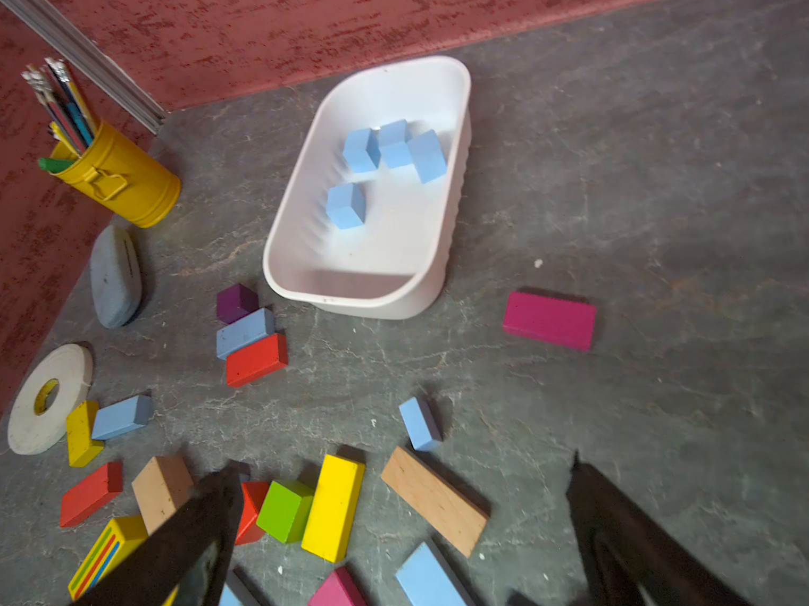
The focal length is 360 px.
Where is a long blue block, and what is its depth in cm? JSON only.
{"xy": [125, 416], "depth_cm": 37.4}
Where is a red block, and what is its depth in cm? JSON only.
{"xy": [100, 487], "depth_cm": 35.0}
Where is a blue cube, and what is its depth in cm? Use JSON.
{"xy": [345, 201], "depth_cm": 35.8}
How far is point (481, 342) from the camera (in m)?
0.288
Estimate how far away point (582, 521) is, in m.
0.090
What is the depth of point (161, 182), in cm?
51.5
